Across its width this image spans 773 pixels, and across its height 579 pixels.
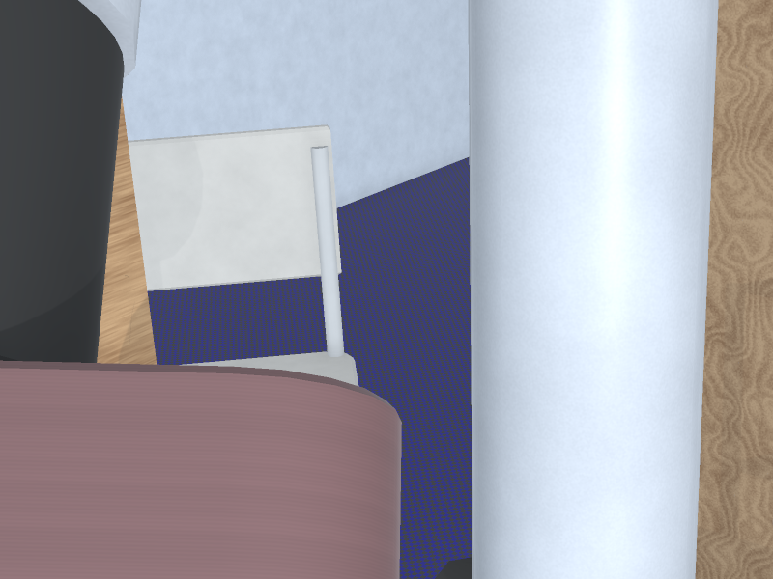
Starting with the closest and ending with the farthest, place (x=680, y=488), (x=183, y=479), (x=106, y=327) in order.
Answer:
(x=183, y=479)
(x=680, y=488)
(x=106, y=327)

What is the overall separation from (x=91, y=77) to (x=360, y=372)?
126.18 inches

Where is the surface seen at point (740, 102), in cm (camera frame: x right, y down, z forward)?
(38.0, -20.1, 148.7)

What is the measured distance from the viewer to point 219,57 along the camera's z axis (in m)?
4.196

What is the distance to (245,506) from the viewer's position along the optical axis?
0.552 feet

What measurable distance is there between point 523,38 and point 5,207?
0.163 metres

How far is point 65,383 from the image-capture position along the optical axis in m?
0.172

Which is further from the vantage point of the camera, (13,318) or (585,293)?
(585,293)

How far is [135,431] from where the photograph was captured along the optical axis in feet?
0.560

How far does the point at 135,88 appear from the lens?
3.970 meters

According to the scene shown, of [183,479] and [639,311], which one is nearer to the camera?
[183,479]

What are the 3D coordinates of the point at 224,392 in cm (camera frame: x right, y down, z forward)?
(-2.0, 1.3, 17.3)

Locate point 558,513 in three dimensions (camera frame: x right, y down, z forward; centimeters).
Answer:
(4.3, 5.6, 34.8)

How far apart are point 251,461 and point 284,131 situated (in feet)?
6.720

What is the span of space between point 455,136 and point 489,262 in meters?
4.863

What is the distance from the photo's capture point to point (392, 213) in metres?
4.629

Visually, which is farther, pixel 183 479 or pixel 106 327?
pixel 106 327

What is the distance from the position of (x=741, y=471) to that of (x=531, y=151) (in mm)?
1382

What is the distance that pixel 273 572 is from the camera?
6.54 inches

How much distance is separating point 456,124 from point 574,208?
4876mm

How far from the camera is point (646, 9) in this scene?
0.314m

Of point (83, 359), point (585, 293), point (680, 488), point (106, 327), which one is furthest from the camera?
point (106, 327)

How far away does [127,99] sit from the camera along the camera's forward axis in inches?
155.64
